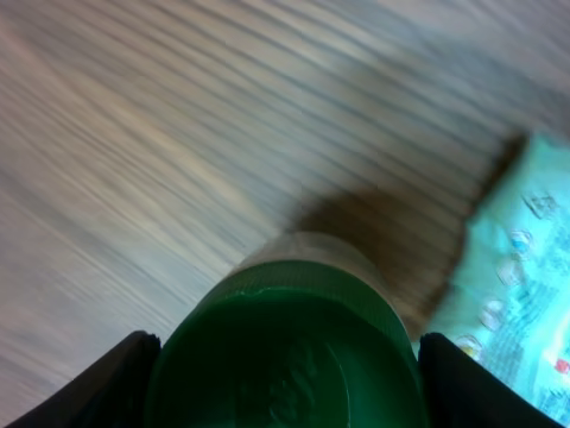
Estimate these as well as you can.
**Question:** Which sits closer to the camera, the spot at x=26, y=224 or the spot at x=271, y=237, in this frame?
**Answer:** the spot at x=271, y=237

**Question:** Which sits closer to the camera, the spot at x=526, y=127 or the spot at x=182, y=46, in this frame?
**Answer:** the spot at x=526, y=127

